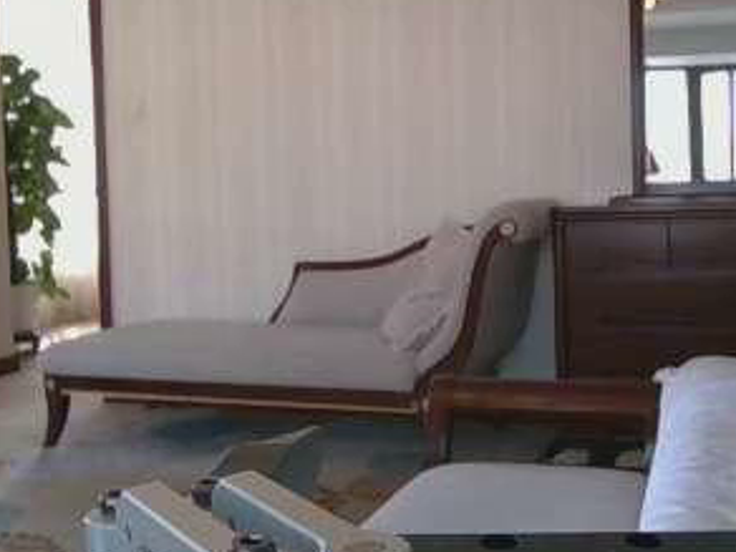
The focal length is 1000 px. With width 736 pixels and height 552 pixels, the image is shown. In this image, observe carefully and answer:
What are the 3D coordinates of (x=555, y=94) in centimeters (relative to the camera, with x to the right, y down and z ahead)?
(72.4, -70.0, 375.4)

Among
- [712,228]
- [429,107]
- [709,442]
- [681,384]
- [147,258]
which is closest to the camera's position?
[709,442]

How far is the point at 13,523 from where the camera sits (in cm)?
306.5

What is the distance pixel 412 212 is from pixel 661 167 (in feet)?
3.33

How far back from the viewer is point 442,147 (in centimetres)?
394.6

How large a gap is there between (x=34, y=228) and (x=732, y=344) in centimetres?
349.7

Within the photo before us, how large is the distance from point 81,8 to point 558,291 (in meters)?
2.60

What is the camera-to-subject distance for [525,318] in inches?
149.73

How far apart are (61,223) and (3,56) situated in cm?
85.9

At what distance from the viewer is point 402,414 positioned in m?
3.49

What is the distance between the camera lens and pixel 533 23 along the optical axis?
3.76 m

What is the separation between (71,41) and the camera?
4.66m

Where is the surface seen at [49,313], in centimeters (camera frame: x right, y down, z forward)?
(-160.3, 18.5, 531.9)

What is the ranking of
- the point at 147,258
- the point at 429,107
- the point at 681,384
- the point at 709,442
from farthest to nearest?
1. the point at 147,258
2. the point at 429,107
3. the point at 681,384
4. the point at 709,442

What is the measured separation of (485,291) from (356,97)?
4.016 feet

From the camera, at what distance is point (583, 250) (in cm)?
330.8

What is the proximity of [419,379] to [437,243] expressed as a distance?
2.171 feet

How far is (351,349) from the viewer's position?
3494mm

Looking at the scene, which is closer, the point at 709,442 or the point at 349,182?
the point at 709,442

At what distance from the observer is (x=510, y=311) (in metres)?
3.50

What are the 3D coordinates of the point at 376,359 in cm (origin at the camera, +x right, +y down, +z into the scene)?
(3.6, 27.9, 341.1)

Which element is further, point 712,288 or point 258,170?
point 258,170

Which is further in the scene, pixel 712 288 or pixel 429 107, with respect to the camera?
pixel 429 107
